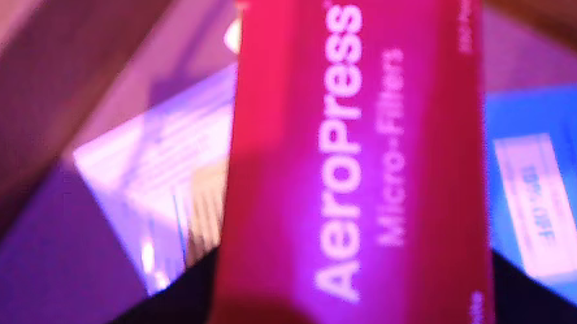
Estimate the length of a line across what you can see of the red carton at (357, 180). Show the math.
Real size ≈ 3.4 cm
Edges: (228, 180), (484, 180)
Size in the image = 484 - 228 = 256 px
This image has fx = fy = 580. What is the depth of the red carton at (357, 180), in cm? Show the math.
Distance from the camera = focal length · real size / size in the image = 580 · 3.4 / 256 = 7.7 cm
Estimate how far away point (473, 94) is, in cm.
8.3
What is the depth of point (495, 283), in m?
0.092
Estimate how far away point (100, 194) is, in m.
0.180
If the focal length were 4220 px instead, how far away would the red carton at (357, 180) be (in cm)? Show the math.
Distance from the camera = focal length · real size / size in the image = 4220 · 3.4 / 256 = 56.0 cm
